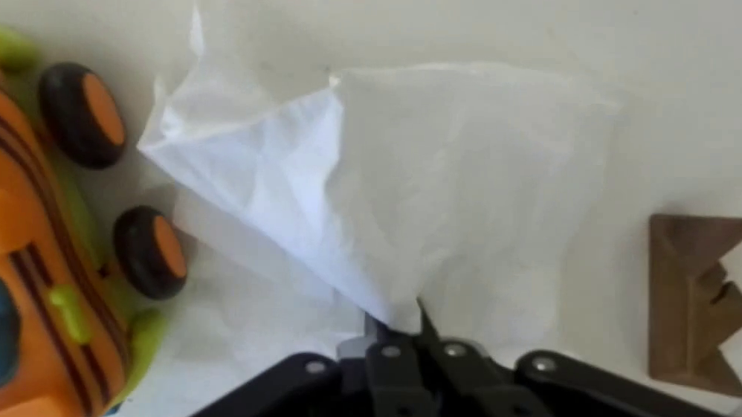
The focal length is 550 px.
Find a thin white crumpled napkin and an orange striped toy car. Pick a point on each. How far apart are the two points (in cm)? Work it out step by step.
Thin white crumpled napkin: pixel (471, 172), depth ≈ 15.7 cm
Orange striped toy car: pixel (4, 233), depth ≈ 12.5 cm
Offset across the image ≈ 11.9 cm
Depth offset = 15.7 - 12.5 = 3.2 cm
Straight-line distance = sqrt(offset across the image^2 + depth offset^2) = sqrt(11.9^2 + 3.2^2) = 12.3 cm
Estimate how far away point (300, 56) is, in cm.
16.0
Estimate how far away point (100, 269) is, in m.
0.159
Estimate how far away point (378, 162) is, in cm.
14.6
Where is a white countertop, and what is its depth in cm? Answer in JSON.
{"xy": [688, 53], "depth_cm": 16.0}
